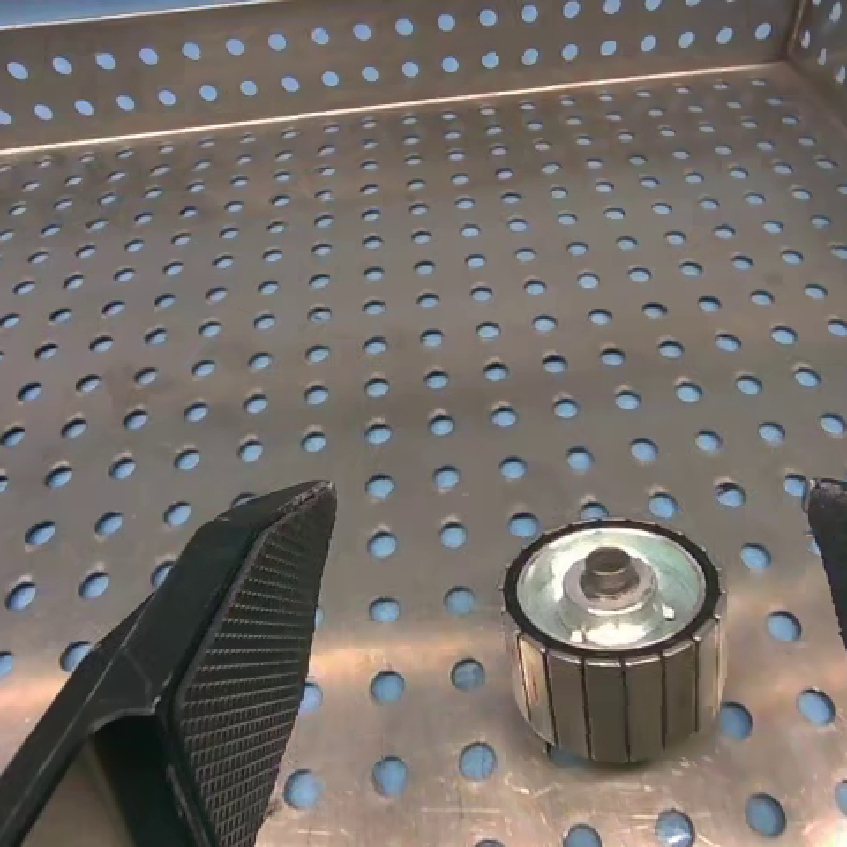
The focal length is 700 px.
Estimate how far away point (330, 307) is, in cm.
22.6
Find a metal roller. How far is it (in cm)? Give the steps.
Position in the image: (614, 604)
Endpoints: (614, 519), (614, 761)
Size in the image = 761 - 519 = 242 px
Actual size: about 4.7 cm
Distance = focal length * actual size / size in the image = 700 * 4.7 / 242 = 13.6 cm
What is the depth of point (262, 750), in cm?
7.3
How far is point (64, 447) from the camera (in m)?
0.196
